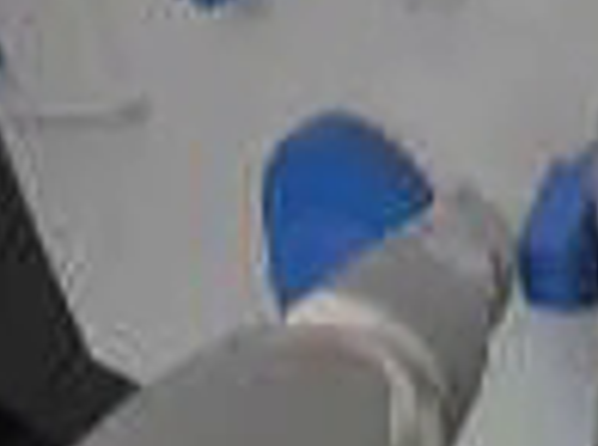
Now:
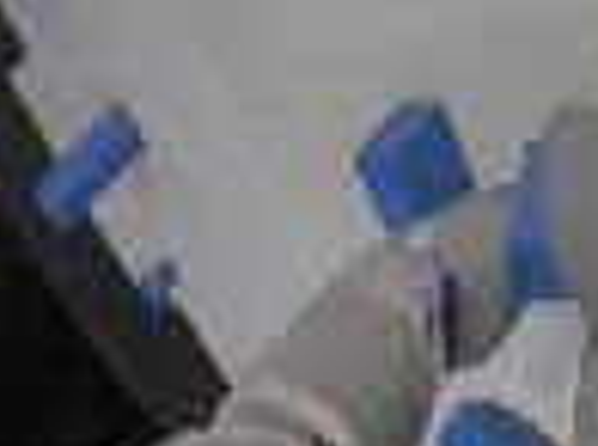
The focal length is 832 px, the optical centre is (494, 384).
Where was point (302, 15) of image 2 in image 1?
out of view
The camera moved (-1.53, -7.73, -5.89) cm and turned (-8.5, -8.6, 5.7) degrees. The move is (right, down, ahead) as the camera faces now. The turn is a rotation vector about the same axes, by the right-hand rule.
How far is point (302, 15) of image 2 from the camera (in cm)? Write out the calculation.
Match in image 1: out of view, so can't triangulate
Estimated depth ≈ 17.8 cm
